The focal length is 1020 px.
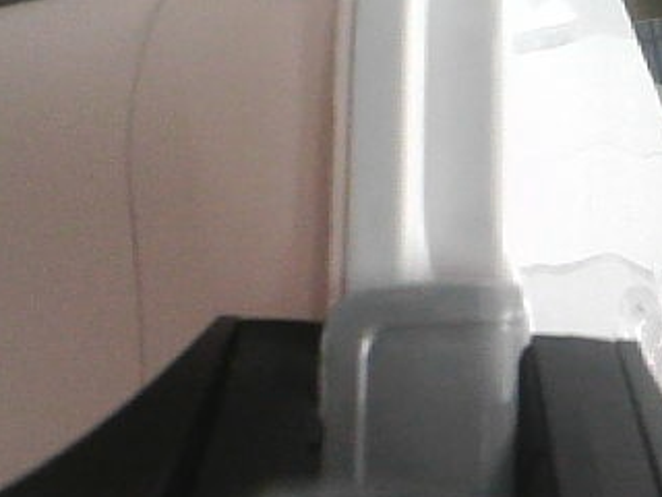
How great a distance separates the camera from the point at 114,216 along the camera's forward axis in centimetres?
14.6

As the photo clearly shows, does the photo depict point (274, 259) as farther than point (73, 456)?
Yes

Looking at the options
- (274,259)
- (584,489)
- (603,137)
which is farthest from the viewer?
(603,137)

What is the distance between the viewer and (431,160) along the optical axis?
10.9 centimetres

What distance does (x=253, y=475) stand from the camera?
9.0 centimetres

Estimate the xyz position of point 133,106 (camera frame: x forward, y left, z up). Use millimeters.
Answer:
(148, 28, 20)

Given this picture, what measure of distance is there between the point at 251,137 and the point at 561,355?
0.051 m

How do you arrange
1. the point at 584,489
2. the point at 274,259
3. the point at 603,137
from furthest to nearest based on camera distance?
the point at 603,137 > the point at 274,259 > the point at 584,489

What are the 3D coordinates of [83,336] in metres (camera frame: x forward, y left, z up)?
(0.149, 0.035, -0.012)

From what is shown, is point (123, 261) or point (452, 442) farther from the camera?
point (123, 261)

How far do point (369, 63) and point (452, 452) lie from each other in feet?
0.141

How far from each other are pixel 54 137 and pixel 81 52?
0.048 ft

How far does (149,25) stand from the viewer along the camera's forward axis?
15.3 cm

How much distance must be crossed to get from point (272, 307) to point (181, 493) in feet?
0.143

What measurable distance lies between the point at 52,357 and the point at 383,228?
0.216 feet

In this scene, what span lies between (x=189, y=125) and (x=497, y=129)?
0.162 feet

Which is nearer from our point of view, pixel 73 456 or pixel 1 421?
pixel 73 456

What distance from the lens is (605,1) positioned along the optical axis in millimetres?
206

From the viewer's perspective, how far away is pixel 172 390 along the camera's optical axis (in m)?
0.097

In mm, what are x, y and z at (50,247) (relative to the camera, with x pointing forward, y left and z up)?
(152, 40, 0)

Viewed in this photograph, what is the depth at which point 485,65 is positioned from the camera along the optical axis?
10.9cm

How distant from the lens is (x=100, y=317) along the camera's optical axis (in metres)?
0.147

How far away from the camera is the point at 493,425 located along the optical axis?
97 mm
